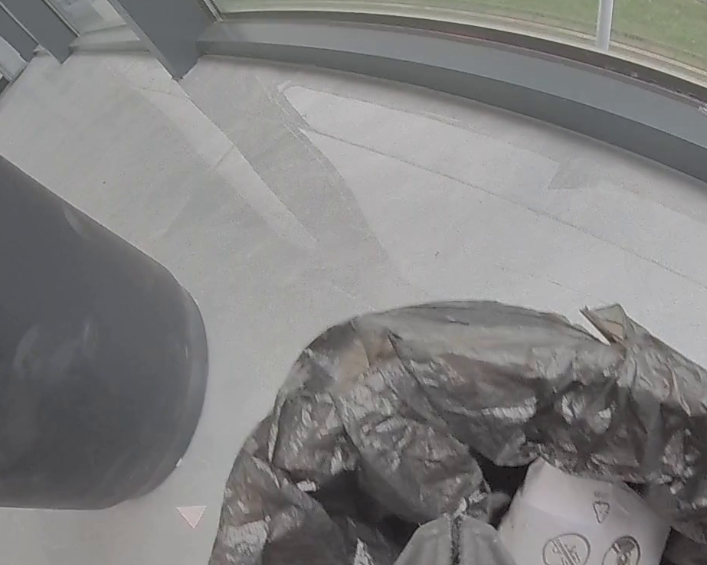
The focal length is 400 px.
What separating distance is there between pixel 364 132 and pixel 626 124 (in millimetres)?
329

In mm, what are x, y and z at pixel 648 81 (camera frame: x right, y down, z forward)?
(315, -236, 343)

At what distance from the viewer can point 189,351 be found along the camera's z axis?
0.44 metres

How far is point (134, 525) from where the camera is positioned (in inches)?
17.08

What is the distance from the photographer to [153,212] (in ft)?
2.17

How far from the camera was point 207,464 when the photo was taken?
42.3cm

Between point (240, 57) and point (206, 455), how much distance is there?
2.411 feet

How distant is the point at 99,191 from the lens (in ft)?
2.60

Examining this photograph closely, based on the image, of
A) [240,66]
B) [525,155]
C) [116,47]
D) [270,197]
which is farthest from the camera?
[116,47]

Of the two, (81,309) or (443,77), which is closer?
(81,309)

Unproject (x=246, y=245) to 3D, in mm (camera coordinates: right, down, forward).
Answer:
(-141, -48, 531)

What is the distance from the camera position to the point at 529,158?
1.366 feet

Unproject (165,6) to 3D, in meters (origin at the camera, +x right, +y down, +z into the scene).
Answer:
(-0.425, -0.582, 0.750)

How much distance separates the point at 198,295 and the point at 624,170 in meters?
0.54

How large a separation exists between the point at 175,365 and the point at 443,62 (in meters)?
0.48

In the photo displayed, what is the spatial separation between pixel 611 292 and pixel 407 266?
0.21 meters

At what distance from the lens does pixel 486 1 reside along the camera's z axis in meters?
0.43

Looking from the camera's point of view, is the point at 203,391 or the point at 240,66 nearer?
the point at 203,391

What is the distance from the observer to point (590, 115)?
0.37m

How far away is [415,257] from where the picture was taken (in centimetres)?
42.1

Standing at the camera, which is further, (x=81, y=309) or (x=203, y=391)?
(x=203, y=391)

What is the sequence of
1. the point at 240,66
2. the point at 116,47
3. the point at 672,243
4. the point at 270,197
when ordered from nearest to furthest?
the point at 672,243 → the point at 270,197 → the point at 240,66 → the point at 116,47

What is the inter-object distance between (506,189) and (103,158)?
2.894ft
